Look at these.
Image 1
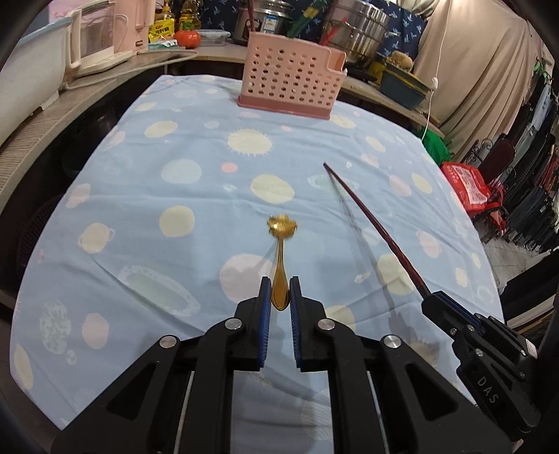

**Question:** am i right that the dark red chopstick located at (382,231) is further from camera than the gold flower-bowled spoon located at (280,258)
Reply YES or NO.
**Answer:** YES.

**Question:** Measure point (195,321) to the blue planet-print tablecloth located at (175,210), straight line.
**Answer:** Roughly 4.2 inches in a straight line.

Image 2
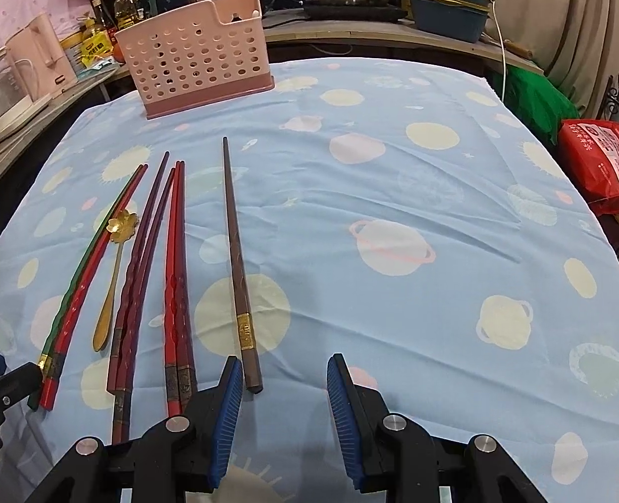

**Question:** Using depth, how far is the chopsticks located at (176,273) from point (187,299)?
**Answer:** They're about 0.8 inches apart.

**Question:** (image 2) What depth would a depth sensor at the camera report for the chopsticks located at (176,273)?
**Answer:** The chopsticks located at (176,273) sits about 6.9 inches away.

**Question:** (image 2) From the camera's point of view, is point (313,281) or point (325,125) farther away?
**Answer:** point (325,125)

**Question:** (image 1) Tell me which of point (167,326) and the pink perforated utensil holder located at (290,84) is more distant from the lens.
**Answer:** I think the pink perforated utensil holder located at (290,84).

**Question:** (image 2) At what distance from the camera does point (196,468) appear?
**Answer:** It's 2.1 inches away.

